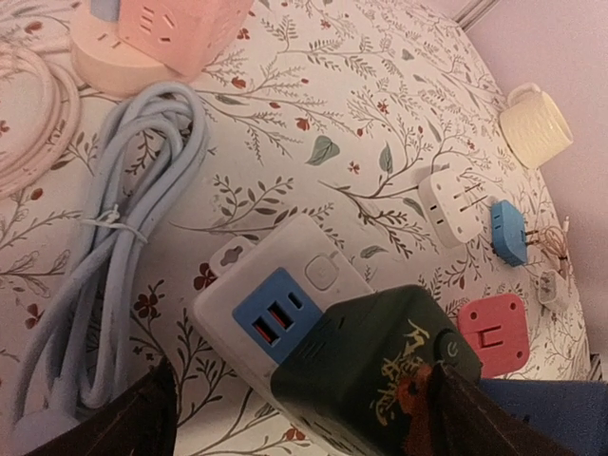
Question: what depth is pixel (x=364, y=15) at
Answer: 34.2 centimetres

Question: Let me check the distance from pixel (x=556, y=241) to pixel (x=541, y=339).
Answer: 14.5 centimetres

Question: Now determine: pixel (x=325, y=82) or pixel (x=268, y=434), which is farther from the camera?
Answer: Pixel (x=325, y=82)

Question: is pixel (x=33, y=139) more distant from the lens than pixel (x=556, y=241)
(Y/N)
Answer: N

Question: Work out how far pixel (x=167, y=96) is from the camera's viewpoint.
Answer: 18.0 centimetres

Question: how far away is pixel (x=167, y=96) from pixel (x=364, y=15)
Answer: 29.1 centimetres

